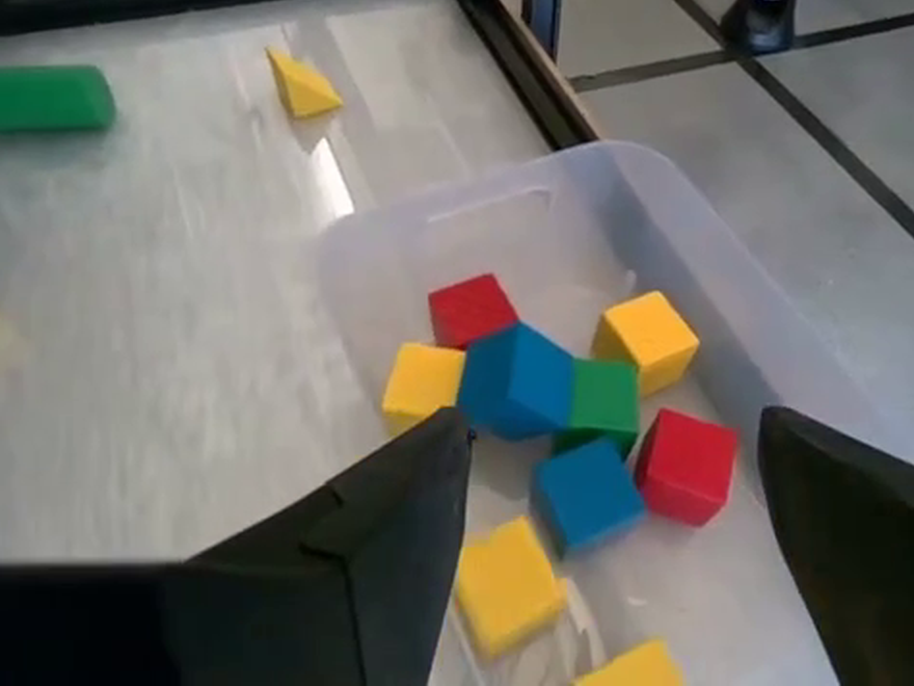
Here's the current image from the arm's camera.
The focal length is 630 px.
> To increase the gap between the green cylinder at 35,95 and the yellow wedge by moving only the green cylinder at 35,95, do I sweep it right or left in the image?
left
> To put the green cylinder at 35,95 on the opposite side of the yellow wedge in the camera's view, should it be moved right or left?
right
